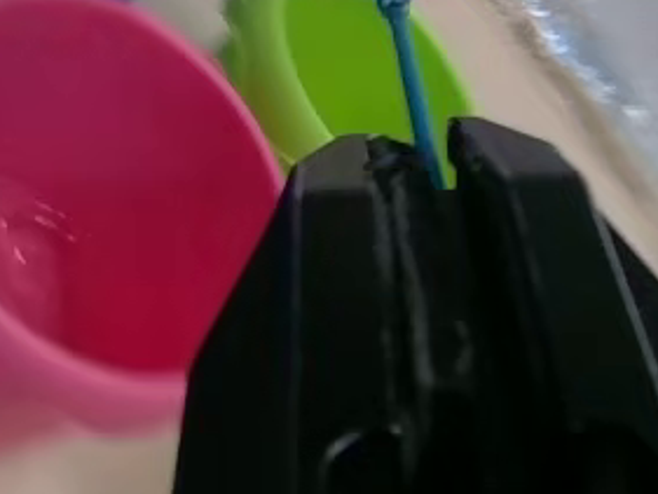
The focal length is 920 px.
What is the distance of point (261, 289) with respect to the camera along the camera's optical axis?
0.229 ft

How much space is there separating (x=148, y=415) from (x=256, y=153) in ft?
0.28

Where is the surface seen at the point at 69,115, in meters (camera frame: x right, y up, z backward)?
(-0.072, 0.037, -0.254)

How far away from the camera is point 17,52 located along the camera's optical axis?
230 millimetres

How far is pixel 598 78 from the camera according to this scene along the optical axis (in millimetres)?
715

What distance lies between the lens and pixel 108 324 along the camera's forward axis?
265 mm

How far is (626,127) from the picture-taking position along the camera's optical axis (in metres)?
0.72

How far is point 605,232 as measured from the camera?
7.0 centimetres

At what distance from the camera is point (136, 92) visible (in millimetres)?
249

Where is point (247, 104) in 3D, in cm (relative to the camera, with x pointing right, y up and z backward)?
(-2.5, 4.4, -28.1)

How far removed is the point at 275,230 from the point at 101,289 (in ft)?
0.68

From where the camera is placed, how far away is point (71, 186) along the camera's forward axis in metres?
0.27

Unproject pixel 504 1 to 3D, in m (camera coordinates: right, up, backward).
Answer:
(0.131, 0.184, -0.671)

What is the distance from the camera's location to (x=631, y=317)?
0.07m
